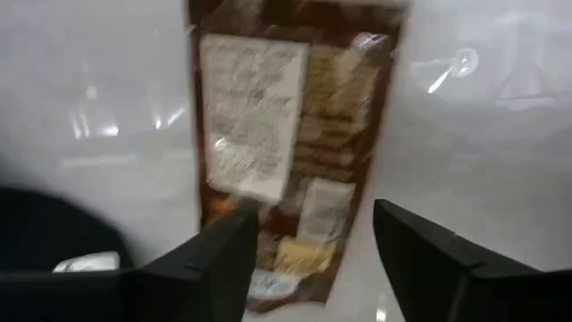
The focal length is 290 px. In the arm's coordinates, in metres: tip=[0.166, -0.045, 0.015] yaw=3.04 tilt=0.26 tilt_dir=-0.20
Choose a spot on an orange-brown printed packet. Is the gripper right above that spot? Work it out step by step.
Orange-brown printed packet: at (286, 153)
Where the gripper would land: (329, 183)
Error right in the image ~ -0.021 m
Error up in the image ~ 0.014 m
Image right, in the arm's axes = (cos(yaw), sin(yaw)) = (cos(3.04), sin(3.04)) = (-0.995, 0.101)
Image up, in the arm's axes = (-sin(yaw), cos(yaw)) = (-0.101, -0.995)
Move = error right * image right + error up * image up = -0.021 * (-0.995, 0.101) + 0.014 * (-0.101, -0.995) = (0.019, -0.016) m
Target = tip + move = (0.166, -0.045) + (0.019, -0.016) = (0.185, -0.061) m
Distance to move = sqrt(0.019**2 + (-0.016)**2) = 0.025 m
Lined up (within 0.02 m)? 0.025 >= 0.02, so no
